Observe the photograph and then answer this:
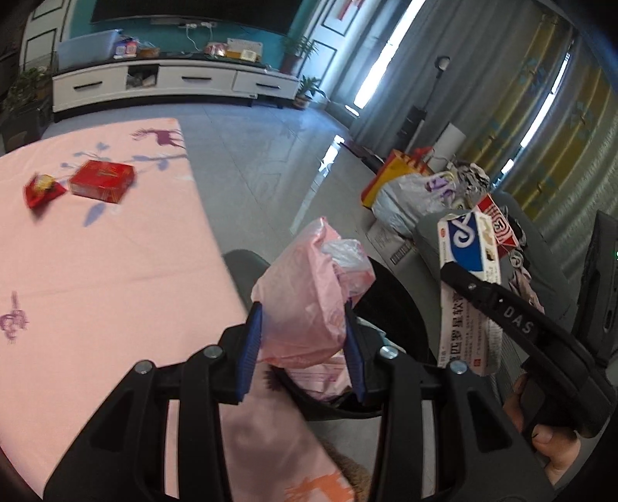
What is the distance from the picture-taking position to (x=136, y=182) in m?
0.268

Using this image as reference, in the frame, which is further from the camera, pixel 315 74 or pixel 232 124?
pixel 315 74

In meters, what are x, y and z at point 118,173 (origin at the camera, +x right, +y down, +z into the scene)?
(-0.242, -0.100, 0.236)

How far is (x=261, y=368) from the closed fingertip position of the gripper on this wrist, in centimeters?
10.2

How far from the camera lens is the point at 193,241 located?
25.1cm

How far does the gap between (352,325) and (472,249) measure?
135 mm

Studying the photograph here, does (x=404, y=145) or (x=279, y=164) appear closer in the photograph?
(x=279, y=164)

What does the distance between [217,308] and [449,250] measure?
21.7 centimetres

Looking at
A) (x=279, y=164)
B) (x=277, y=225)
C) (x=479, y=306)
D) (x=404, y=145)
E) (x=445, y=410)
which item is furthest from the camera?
(x=404, y=145)

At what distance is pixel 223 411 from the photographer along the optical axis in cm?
15.5

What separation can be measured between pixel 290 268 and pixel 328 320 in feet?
0.099

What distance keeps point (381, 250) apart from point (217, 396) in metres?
1.079

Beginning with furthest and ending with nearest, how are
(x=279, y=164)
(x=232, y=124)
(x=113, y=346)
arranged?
(x=232, y=124) → (x=279, y=164) → (x=113, y=346)

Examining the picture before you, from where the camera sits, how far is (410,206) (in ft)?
2.905

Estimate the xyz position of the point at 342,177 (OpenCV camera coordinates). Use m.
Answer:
(0.273, -0.459, 1.462)

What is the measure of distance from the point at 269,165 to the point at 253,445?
4.153 ft

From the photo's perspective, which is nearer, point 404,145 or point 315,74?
point 404,145

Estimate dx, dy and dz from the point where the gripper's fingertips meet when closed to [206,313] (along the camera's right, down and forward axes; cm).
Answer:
(-8.8, 2.6, 7.6)

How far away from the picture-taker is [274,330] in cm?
10.4

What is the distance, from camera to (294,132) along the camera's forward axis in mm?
1688

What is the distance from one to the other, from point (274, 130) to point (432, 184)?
1.201 m

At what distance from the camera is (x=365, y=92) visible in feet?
7.531

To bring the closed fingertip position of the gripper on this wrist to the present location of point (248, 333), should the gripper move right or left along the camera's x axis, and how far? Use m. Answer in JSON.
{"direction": "left", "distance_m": 0.020}

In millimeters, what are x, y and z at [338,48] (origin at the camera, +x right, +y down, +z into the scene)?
(422, -2163, 1860)

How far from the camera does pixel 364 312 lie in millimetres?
364

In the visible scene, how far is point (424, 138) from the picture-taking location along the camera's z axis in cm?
159.2

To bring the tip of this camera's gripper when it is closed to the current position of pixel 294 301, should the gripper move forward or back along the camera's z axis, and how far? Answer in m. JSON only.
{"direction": "back", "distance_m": 0.029}
